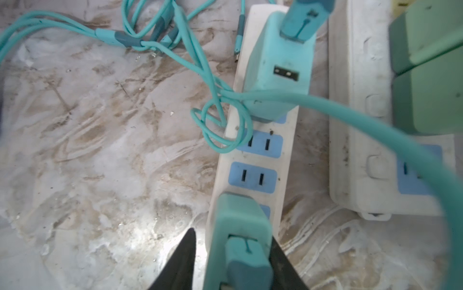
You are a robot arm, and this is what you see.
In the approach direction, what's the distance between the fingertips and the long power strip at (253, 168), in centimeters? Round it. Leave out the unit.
3
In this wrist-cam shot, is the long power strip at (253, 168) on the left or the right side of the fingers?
right
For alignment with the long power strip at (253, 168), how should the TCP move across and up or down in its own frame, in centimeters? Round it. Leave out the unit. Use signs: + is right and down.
[2, -2]
